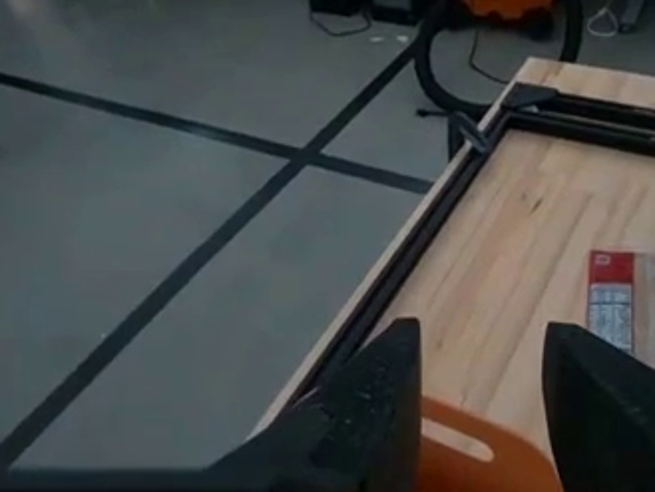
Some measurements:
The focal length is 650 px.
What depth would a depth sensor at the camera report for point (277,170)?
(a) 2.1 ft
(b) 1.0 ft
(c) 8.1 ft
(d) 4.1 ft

c

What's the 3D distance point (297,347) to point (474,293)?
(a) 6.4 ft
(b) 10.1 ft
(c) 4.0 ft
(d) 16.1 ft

c

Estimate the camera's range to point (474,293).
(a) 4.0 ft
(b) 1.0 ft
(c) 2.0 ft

c

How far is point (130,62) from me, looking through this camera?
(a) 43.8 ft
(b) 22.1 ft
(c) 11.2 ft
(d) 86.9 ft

c

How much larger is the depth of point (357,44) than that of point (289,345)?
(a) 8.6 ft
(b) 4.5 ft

b

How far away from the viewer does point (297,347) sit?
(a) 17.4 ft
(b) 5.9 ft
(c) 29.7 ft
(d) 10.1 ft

b

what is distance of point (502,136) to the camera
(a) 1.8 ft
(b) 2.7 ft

b

